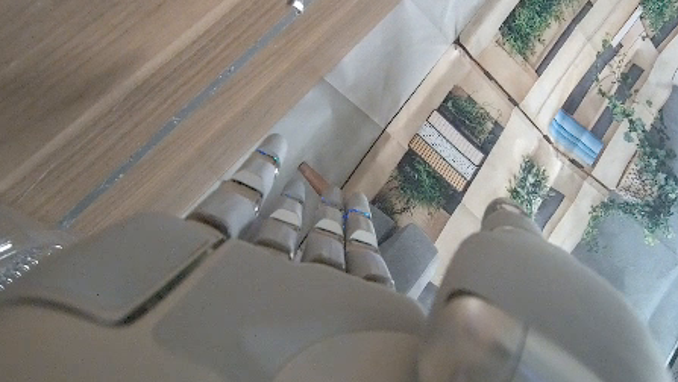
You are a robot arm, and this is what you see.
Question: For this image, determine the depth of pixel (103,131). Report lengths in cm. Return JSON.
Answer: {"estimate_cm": 24.2}

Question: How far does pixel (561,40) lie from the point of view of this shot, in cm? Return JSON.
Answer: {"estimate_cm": 66.5}

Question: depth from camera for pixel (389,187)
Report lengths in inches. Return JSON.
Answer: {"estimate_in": 22.1}

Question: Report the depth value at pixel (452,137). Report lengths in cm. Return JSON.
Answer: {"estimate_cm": 59.4}

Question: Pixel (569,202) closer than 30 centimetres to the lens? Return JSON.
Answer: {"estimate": false}

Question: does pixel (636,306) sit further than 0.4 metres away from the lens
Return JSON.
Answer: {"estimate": true}

